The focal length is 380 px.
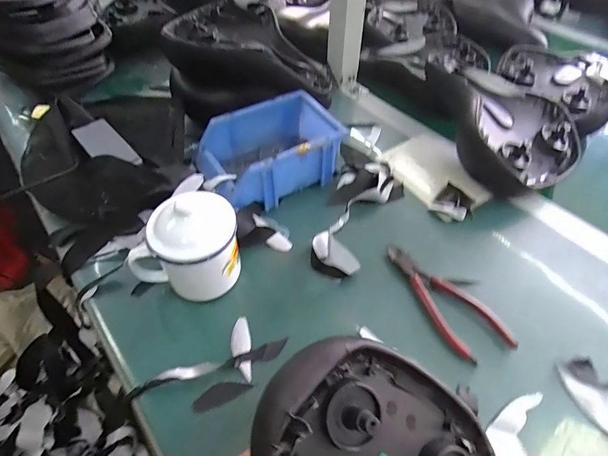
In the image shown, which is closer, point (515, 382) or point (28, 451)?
point (515, 382)

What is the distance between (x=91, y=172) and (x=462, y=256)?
46.5cm

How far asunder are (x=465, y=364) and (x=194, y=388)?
0.849 ft

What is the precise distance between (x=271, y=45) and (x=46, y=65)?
445mm

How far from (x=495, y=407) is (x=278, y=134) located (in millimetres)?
436

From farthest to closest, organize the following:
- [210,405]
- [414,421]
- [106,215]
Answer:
[106,215]
[210,405]
[414,421]

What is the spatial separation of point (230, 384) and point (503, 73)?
2.095ft

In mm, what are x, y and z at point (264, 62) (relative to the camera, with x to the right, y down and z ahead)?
(-56, -238, 552)

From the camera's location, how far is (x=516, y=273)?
0.436m

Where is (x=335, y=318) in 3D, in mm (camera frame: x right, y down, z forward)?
(33, 95, 405)

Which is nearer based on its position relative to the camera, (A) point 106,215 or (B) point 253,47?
(A) point 106,215

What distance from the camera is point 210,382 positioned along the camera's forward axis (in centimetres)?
36.0

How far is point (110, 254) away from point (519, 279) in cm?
47.2

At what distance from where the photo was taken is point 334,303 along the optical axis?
1.370 ft

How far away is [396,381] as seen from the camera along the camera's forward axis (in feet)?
0.913

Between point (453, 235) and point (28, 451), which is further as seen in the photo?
point (28, 451)

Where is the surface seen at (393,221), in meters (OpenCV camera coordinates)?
(0.116, -0.008, 0.498)

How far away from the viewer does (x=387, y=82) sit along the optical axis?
2.165 ft

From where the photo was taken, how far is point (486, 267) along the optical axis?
444 mm

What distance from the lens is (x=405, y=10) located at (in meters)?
0.837

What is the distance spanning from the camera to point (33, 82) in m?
0.719

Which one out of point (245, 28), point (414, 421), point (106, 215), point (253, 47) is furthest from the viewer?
point (245, 28)

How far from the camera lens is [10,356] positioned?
2.365 ft
